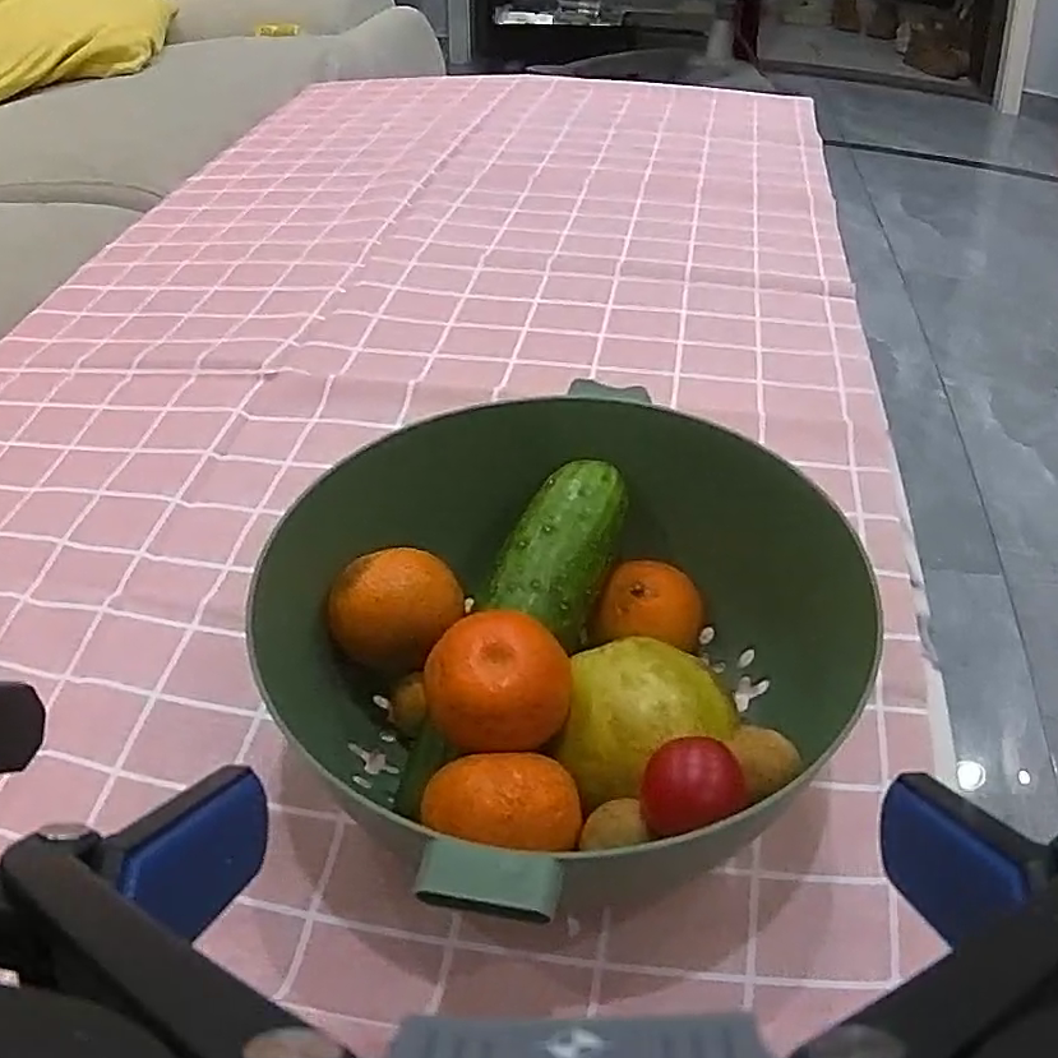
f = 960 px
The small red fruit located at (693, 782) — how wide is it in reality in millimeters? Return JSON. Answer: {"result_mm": 27}
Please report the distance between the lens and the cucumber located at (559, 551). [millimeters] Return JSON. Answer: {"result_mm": 323}
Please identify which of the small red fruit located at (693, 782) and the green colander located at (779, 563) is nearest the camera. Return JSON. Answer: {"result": "small red fruit"}
